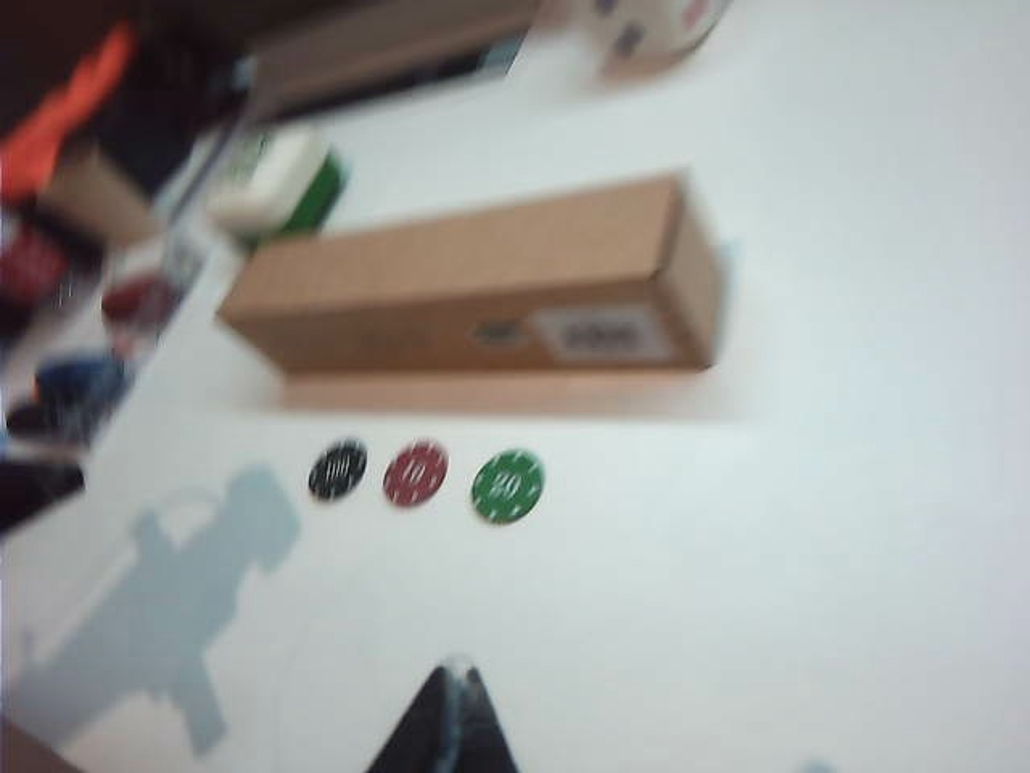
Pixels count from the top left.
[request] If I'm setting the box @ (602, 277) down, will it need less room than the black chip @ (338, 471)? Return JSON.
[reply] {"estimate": "no"}
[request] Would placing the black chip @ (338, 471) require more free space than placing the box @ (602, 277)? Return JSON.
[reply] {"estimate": "no"}
